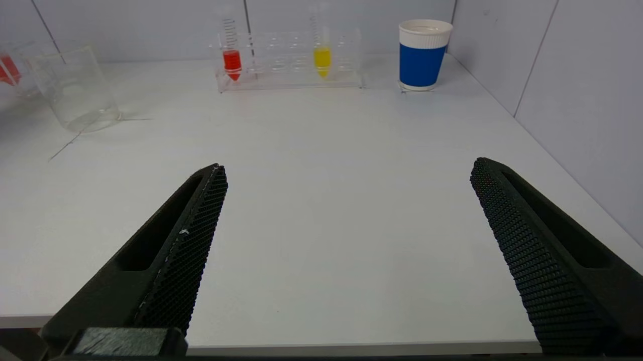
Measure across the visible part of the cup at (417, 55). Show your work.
Actual size ≈ 6.2 cm
Edge pixels: (400, 55), (443, 55)
Size in pixels = 443 - 400 = 43 px
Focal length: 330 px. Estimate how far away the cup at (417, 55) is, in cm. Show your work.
Depth = focal length * actual size / size in pixels = 330 * 6.2 / 43 = 47.6 cm
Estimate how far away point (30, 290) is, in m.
0.250
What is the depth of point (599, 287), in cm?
6.8
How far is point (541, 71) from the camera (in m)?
0.381
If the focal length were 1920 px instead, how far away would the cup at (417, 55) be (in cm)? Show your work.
Depth = focal length * actual size / size in pixels = 1920 * 6.2 / 43 = 276.8 cm
